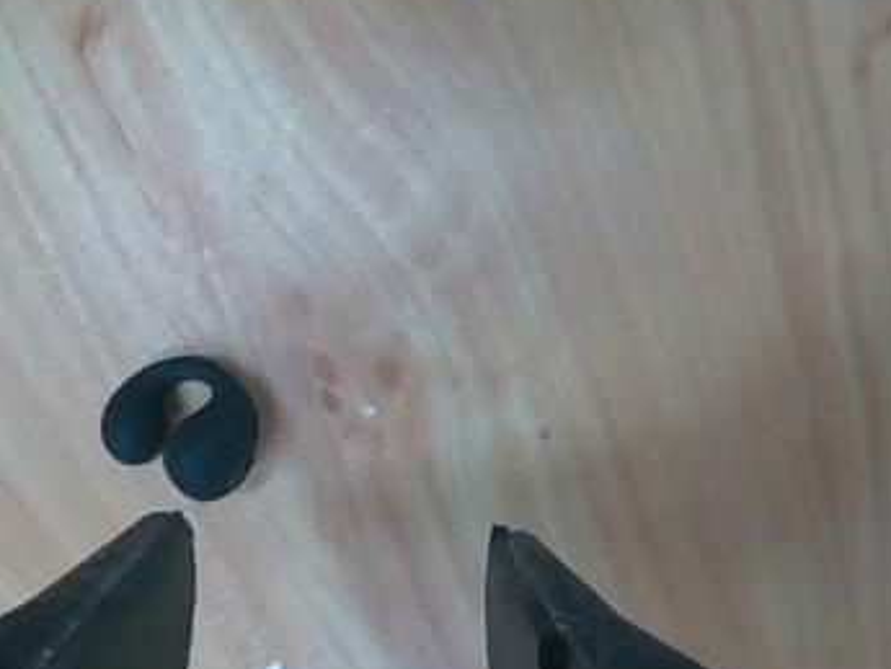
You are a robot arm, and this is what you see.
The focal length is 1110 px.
How far from the camera would you say the tiny black earbud located at (x=202, y=445) is? Answer in a sentence.
Answer:
In camera coordinates, the tiny black earbud located at (x=202, y=445) has a depth of 0.188 m.
How much jaw opening does the tiny black earbud located at (x=202, y=445) require? Answer in a sentence.
Answer:
The tiny black earbud located at (x=202, y=445) has a width of 0.026 m.
